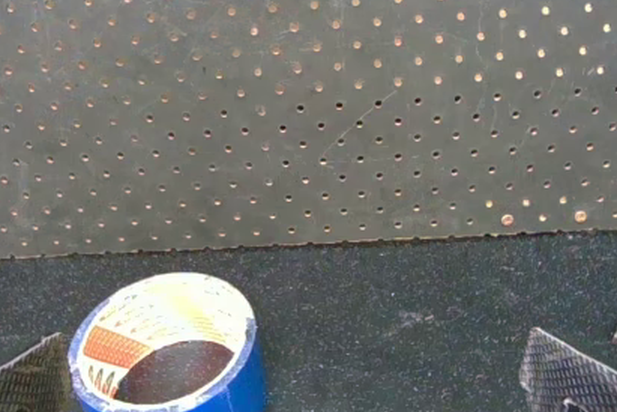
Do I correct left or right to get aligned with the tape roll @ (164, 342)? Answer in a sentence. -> To grasp the tape roll @ (164, 342), the jaws have to slide left.
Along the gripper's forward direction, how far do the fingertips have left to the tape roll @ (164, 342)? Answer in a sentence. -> Moving straight along its axis, the tool tip reaches the level of the tape roll @ (164, 342) after 152mm.
